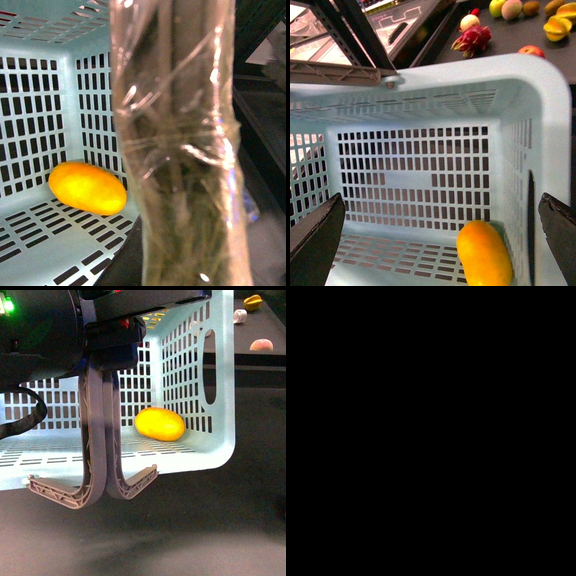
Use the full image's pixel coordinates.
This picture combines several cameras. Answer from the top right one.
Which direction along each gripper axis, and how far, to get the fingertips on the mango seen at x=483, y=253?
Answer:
0.075 meters right, 0.194 meters down, 0.112 meters forward
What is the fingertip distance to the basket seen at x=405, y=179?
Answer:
0.323 meters
